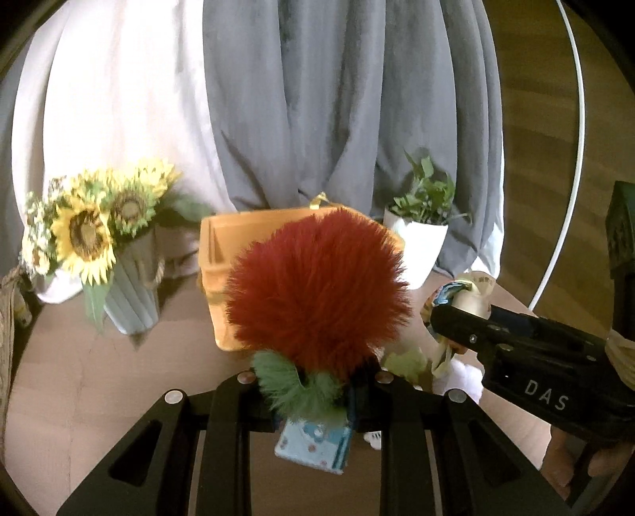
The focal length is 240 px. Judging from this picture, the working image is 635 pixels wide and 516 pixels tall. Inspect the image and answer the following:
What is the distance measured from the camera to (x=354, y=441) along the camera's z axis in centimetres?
22.2

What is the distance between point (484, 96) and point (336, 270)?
0.567 m

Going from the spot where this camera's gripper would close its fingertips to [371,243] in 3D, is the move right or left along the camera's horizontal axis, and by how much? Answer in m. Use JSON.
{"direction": "right", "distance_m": 0.020}

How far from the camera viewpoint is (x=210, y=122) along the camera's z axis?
39.8cm

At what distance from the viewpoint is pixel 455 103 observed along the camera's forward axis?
381mm

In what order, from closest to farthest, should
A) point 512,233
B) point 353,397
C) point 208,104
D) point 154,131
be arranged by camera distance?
point 353,397
point 154,131
point 208,104
point 512,233

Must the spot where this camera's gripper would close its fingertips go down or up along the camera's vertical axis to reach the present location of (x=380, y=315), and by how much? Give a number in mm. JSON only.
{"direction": "up", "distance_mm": 20}

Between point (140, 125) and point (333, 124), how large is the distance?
0.381 m

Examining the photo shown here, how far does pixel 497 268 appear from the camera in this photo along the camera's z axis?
535 millimetres

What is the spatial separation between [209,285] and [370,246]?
0.226 m

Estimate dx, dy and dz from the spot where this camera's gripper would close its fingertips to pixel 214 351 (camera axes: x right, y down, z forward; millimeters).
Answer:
(-145, 84, 191)

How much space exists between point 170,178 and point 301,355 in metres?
0.365

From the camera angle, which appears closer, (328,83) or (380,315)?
(380,315)

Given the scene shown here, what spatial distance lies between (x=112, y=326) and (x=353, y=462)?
436mm

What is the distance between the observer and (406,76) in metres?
0.378

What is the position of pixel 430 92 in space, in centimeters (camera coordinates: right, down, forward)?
(24.6, -37.5, 37.4)

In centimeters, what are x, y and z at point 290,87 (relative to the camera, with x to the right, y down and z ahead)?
(-4.4, -33.0, 35.3)

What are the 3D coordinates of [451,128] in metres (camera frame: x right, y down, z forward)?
(0.303, -0.312, 0.412)

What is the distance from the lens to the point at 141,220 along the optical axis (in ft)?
0.713

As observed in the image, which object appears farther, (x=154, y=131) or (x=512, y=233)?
(x=512, y=233)

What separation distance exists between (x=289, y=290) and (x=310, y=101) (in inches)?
17.32

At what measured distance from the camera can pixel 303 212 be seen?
1.477ft

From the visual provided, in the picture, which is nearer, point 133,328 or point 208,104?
point 133,328

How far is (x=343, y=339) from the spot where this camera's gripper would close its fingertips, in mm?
60

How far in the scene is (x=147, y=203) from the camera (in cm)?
22.8

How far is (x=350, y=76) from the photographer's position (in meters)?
0.357

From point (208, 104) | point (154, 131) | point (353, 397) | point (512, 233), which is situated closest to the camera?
point (353, 397)
